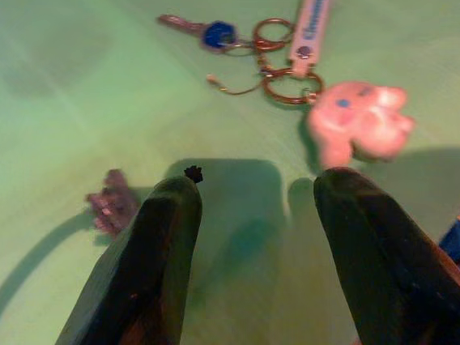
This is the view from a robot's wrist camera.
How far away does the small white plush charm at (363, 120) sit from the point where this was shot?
12.8 centimeters.

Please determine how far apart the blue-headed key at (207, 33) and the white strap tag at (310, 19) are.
5.5 centimeters.

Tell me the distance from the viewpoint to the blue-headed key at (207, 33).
17.4 centimeters.

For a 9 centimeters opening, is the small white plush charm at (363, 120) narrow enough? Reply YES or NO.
YES.

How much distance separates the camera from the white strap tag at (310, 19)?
17.2 centimeters.

